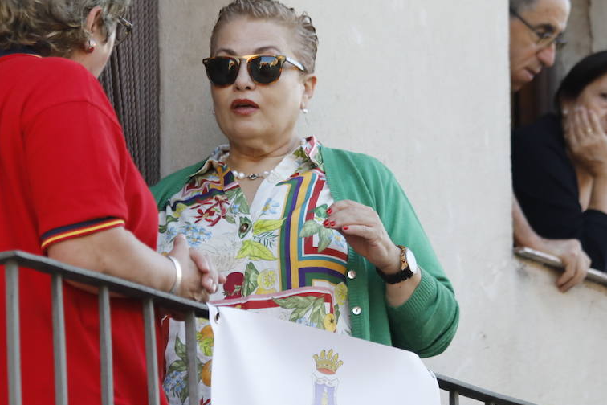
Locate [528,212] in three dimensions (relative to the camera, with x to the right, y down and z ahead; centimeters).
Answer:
(77, 3, 1194)

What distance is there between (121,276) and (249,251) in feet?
5.91

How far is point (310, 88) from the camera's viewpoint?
9028 millimetres

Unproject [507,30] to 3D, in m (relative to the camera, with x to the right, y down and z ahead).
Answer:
(0.67, -0.57, 11.50)

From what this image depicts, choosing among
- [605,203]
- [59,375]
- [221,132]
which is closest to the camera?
[59,375]

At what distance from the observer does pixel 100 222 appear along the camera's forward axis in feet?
21.0

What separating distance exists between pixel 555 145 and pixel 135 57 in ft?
8.08

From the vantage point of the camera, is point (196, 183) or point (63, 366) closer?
point (63, 366)

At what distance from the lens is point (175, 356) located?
828 centimetres

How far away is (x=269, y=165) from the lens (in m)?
8.81

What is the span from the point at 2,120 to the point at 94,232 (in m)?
0.36

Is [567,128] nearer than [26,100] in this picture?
No

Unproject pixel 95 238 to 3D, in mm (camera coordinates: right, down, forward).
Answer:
(-384, 66, 6423)

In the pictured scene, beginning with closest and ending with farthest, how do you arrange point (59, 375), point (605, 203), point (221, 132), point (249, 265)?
1. point (59, 375)
2. point (249, 265)
3. point (221, 132)
4. point (605, 203)

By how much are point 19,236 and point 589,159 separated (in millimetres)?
5655

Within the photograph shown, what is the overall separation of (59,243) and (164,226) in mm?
2345

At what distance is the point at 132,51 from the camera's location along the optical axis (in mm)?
9950

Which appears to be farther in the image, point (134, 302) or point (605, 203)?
point (605, 203)

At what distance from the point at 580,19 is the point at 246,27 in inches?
191

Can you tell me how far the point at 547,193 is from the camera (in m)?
11.8

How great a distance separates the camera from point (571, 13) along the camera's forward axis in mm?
13591

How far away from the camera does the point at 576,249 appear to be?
11510mm

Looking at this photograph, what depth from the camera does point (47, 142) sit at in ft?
21.2
